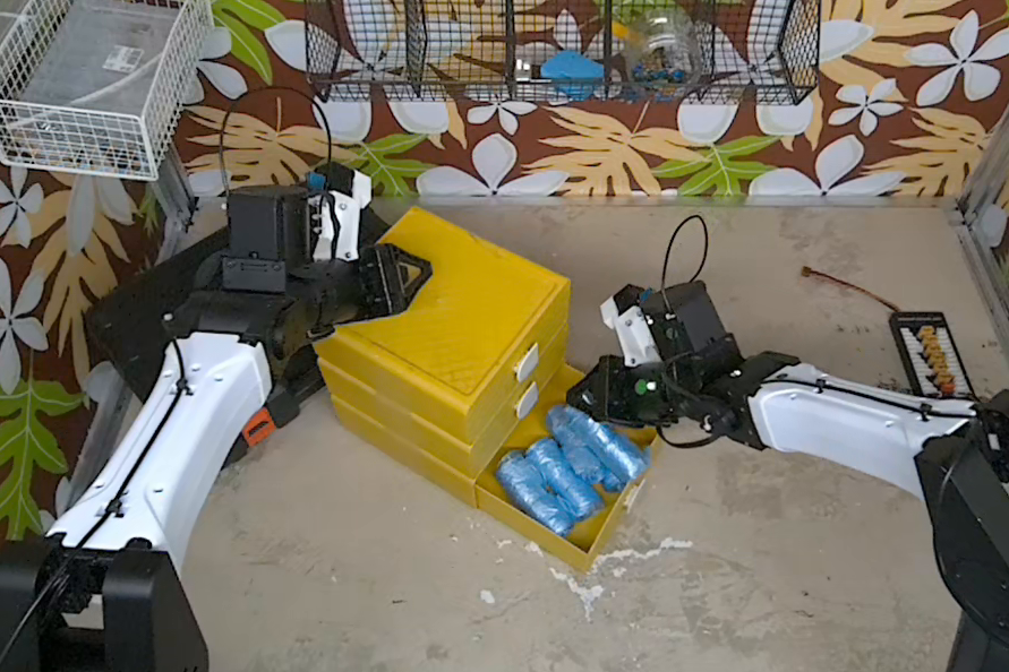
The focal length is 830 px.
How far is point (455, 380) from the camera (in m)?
0.78
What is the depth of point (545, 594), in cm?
87.4
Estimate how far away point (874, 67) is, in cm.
110.2
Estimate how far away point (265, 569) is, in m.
0.89
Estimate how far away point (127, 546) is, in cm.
44.1
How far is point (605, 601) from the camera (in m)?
0.87
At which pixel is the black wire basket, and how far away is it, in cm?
(462, 7), 98.2 cm
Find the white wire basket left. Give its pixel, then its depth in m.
(79, 57), 0.871 m
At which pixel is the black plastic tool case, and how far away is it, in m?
(294, 336), 0.641 m
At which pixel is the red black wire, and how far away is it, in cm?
(806, 270), 115.4 cm
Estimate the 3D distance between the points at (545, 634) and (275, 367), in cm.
43.0
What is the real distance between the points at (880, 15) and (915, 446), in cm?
68.6
